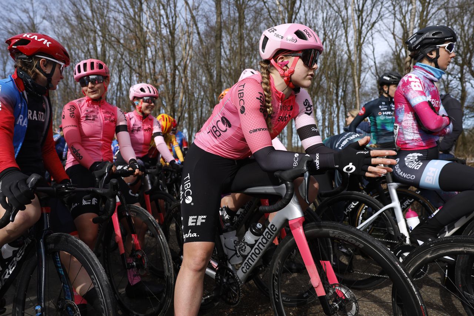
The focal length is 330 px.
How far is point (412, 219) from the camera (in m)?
3.012
